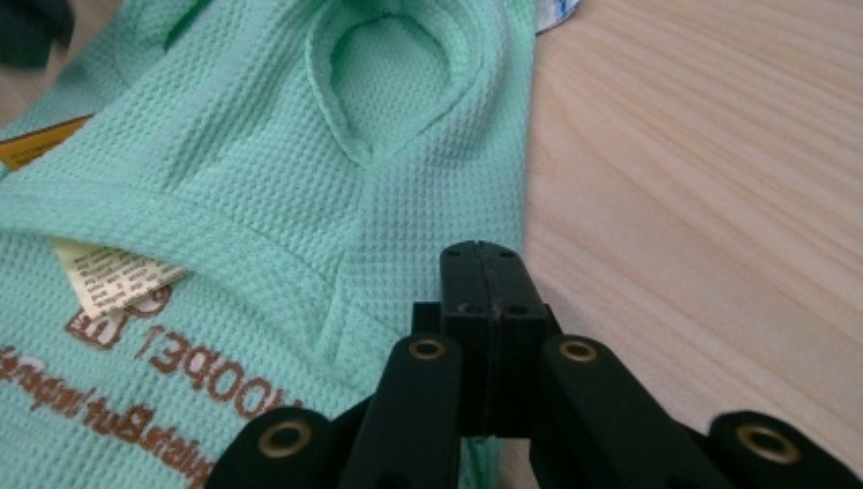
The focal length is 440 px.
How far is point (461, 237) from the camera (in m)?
0.10
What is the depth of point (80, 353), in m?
0.11
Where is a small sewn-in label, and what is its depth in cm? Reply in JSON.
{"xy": [114, 278], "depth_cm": 11.8}
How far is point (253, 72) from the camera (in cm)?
13.1
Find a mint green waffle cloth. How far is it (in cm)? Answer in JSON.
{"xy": [296, 151], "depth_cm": 12.8}
